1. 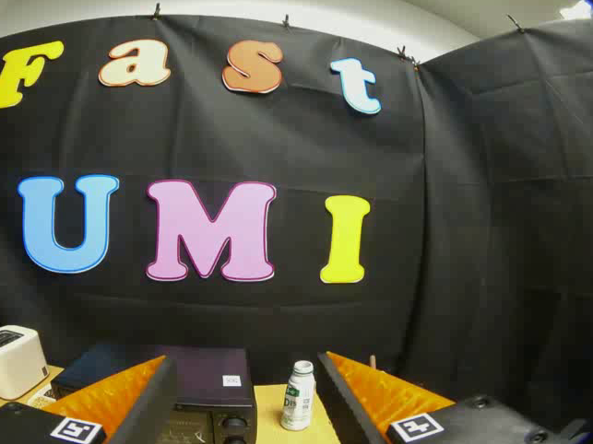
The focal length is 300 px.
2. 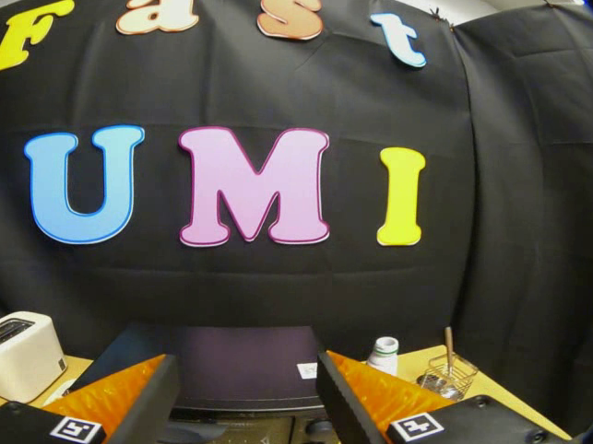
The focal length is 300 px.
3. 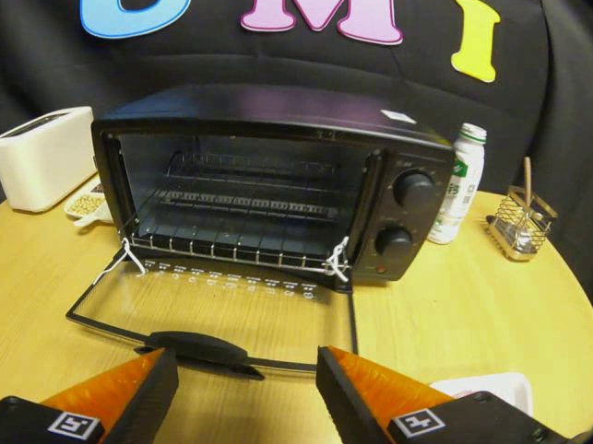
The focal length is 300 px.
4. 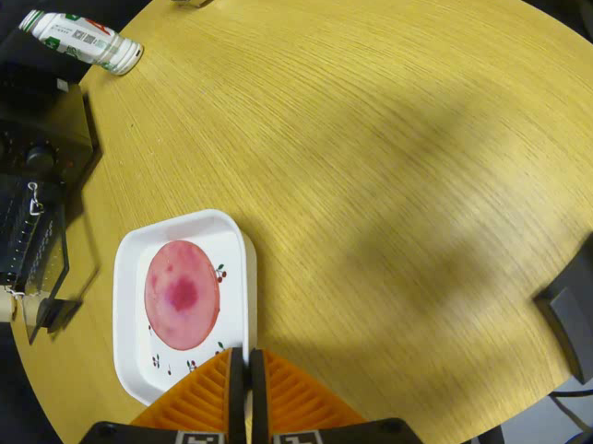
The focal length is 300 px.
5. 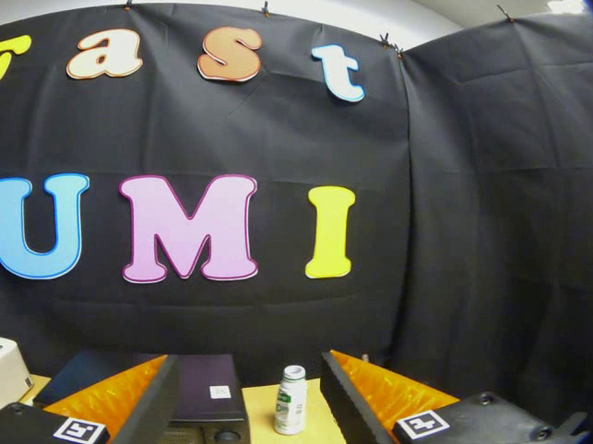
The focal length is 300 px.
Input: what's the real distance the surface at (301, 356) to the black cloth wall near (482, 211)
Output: I get 856 mm.
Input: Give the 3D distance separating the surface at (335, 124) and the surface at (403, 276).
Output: Around 708 mm, point to point.
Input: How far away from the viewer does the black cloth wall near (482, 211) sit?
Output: It's 948 mm away.
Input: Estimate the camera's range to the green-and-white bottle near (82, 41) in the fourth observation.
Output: Approximately 240 mm.
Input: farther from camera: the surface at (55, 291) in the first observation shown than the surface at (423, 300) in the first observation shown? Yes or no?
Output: no
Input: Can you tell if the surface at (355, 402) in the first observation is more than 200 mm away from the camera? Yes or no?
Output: no
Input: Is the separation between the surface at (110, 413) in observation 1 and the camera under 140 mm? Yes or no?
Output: yes
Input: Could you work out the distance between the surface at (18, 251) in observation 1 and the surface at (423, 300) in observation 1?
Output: Roughly 1399 mm in a straight line.
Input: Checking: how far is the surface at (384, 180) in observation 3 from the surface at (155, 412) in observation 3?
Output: ~246 mm
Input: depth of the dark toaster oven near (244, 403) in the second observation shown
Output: Roughly 255 mm.
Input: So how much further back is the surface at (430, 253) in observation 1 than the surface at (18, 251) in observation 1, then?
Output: 490 mm, approximately.
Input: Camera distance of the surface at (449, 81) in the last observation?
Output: The camera is 1029 mm from the surface at (449, 81) in the last observation.
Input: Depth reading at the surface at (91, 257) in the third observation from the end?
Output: It's about 323 mm away.
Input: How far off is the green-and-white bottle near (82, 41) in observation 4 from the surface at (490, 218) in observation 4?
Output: approx 462 mm
